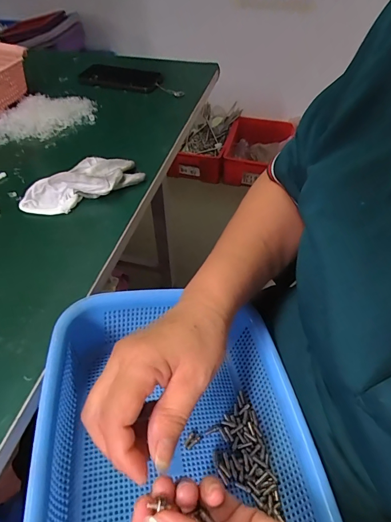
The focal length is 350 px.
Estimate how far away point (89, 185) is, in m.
0.434
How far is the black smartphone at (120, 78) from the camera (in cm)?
67.7
